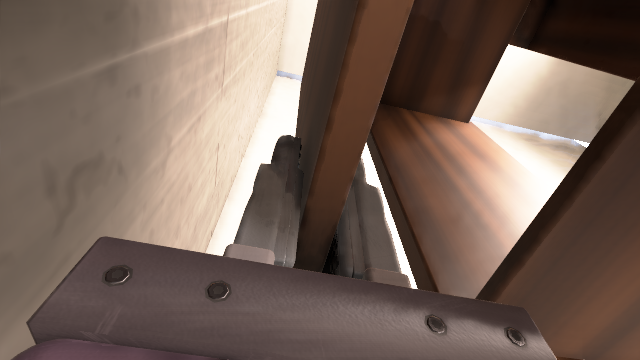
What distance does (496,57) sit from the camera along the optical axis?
41.3 centimetres

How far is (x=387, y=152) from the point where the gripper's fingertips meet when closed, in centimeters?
16.0

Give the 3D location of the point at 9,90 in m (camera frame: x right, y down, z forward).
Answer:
(-0.170, -0.049, 0.173)

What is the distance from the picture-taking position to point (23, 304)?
21.5 cm

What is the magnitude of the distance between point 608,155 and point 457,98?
38.2 centimetres

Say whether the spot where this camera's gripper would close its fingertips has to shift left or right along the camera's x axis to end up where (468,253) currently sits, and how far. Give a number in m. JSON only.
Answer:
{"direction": "right", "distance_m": 0.093}

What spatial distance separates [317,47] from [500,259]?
6.79 inches

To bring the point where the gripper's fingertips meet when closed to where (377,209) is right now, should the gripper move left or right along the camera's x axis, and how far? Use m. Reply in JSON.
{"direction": "right", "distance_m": 0.023}

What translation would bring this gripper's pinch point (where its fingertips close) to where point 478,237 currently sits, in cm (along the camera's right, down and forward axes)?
(10.8, 4.4, 5.7)

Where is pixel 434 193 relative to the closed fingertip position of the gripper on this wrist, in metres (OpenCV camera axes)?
(0.093, 0.017, 0.096)

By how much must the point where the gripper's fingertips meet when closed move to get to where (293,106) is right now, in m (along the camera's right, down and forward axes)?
(-0.170, -0.473, 1.911)

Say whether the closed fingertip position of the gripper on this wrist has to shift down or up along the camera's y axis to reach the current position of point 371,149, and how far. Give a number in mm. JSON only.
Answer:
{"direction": "up", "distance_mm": 25}

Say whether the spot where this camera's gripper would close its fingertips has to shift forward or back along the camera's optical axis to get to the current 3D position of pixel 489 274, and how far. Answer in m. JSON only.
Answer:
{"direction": "forward", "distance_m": 0.027}

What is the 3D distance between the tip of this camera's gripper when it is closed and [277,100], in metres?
2.02

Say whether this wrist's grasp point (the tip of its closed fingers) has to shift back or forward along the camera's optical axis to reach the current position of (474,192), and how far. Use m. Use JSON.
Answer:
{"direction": "forward", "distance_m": 0.114}

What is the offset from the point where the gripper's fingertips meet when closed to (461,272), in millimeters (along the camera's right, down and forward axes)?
(81, 58, 23)

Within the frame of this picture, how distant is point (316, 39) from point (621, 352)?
24.1 centimetres

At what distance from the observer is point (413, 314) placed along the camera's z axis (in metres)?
0.07

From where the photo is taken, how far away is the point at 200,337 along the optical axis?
0.05 m

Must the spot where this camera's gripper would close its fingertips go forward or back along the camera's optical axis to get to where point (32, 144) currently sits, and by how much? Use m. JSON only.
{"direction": "forward", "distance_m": 0.043}
